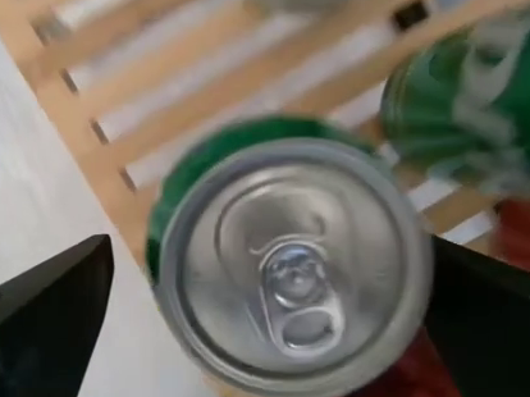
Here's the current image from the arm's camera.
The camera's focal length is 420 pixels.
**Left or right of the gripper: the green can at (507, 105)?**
Going by the photo, right.

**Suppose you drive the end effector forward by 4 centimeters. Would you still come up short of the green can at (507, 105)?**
no

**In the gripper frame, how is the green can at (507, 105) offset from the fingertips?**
The gripper should go 6.7 centimeters to the right, 3.7 centimeters up and 1.7 centimeters forward.

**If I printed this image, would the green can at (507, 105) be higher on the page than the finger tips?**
Yes.

